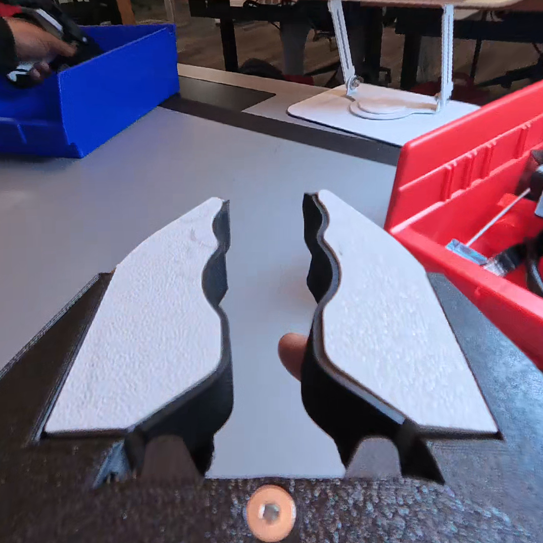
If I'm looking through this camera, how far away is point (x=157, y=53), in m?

0.573 m

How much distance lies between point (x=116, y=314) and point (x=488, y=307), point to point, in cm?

19.1 cm

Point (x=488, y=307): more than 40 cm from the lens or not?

no

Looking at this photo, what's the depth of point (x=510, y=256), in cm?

23.0 cm

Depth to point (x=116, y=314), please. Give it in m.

0.084 m

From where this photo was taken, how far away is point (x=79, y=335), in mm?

80 mm

